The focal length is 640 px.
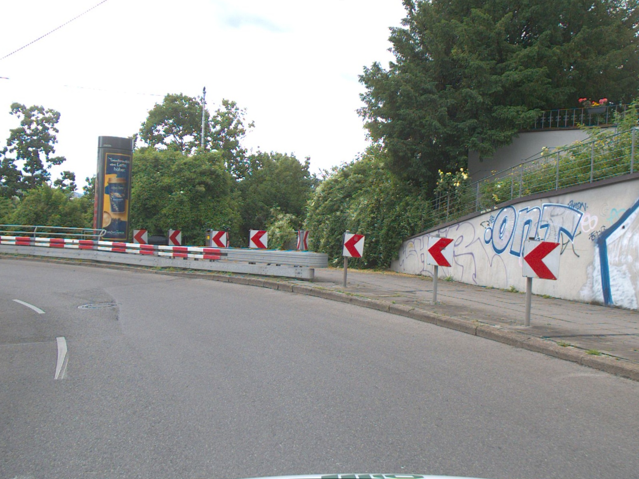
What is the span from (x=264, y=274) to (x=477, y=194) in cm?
739

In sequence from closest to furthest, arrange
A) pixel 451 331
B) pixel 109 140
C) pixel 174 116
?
pixel 451 331
pixel 109 140
pixel 174 116

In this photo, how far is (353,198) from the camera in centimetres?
2313

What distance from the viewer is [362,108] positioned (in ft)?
67.1

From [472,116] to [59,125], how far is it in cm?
2987

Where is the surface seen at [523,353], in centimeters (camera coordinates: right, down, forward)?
(254, 135, 795)

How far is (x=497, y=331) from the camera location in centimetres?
894

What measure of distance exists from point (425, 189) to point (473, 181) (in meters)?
2.73

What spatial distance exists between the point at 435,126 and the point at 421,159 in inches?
63.8

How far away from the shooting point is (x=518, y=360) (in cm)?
750

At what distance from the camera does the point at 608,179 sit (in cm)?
1287

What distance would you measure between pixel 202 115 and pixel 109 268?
21524mm

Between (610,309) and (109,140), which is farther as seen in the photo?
(109,140)

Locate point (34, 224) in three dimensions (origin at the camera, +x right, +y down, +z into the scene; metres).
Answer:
(-14.24, -0.72, 32.65)

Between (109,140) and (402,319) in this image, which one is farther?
(109,140)

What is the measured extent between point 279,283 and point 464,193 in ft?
20.8

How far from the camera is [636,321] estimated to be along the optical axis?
34.1 feet

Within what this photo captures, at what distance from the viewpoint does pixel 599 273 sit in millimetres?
12523

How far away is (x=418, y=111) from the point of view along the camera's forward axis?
60.3 feet

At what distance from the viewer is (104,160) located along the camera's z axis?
27.2 m

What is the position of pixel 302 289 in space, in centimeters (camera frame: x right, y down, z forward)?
(-38, 111, 1489)

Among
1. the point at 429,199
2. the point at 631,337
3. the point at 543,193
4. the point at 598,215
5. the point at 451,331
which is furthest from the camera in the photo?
the point at 429,199

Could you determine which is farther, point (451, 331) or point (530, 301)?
point (530, 301)
